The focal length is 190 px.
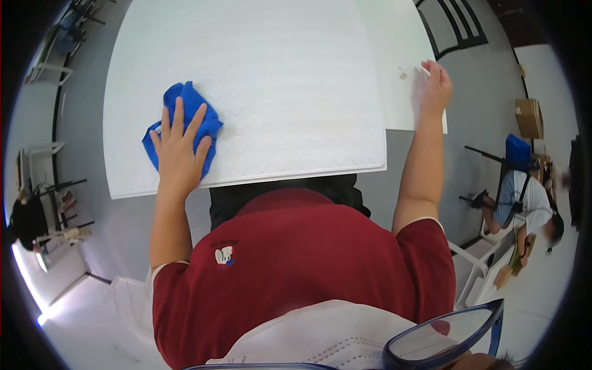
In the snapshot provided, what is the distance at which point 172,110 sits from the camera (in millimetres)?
244

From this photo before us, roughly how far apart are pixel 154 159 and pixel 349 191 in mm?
480

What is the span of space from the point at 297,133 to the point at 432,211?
11.21 inches

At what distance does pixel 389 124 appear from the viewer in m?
0.30

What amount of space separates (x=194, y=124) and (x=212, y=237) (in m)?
0.17

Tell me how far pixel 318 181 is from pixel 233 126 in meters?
0.27

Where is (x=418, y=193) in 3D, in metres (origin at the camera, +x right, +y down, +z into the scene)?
(0.227, 0.017, 0.292)

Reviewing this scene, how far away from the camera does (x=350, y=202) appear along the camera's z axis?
50.9 cm

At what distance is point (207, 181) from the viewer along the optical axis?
29.3cm

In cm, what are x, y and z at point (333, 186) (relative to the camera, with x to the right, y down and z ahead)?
(10.6, 0.8, 49.6)

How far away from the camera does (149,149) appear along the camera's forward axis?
0.26 m

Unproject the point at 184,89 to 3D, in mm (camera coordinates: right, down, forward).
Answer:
(-178, -153, 242)

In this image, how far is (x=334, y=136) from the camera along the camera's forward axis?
0.967 ft

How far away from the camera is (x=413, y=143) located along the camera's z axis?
313 mm

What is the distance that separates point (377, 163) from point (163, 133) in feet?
1.19

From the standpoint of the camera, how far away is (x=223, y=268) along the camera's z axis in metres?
0.19

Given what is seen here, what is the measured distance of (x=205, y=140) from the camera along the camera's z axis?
0.862 ft

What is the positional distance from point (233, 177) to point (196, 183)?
0.204ft
